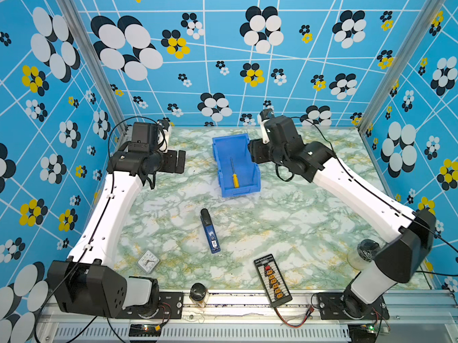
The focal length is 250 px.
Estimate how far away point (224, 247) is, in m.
0.866
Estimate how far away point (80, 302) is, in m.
0.422
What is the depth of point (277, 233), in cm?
89.3
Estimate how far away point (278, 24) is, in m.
0.893
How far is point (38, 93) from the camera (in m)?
0.722
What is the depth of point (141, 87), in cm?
108.7
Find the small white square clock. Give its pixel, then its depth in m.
(148, 261), 0.815 m
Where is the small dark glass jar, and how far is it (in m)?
(198, 293), 0.678 m
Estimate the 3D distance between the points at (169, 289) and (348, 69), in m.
1.045
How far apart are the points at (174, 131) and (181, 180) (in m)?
0.301
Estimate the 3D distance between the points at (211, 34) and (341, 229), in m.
0.858
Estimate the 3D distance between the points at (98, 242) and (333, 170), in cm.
45.8
